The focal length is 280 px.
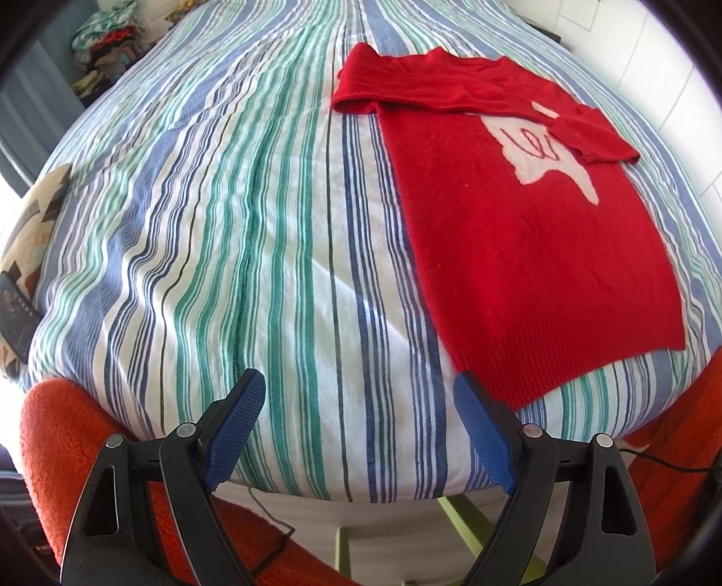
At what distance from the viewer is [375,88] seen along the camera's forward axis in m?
0.24

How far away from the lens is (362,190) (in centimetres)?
20.1

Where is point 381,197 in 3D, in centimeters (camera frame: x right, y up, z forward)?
(1.8, 7.3, 19.8)

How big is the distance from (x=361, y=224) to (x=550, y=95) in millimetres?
423

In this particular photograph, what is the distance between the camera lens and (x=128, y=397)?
0.420 feet

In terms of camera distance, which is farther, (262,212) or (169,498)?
(262,212)

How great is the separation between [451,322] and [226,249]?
0.16 meters

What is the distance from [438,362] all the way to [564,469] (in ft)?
0.32

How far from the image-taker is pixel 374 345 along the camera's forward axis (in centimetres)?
15.1

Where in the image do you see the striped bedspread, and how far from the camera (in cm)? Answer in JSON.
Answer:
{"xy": [253, 235], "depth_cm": 18.8}

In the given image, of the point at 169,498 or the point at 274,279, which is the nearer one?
the point at 169,498

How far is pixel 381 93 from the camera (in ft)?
0.77

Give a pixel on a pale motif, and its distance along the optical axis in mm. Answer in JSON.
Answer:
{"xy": [540, 155], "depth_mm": 208}

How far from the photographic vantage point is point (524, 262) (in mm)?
164

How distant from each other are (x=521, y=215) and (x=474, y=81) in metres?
0.24

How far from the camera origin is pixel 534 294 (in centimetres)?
15.3

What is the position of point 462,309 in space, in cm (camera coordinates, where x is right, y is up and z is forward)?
(6.2, -0.9, 15.6)

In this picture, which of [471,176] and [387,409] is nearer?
[387,409]

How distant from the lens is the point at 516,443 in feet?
0.21
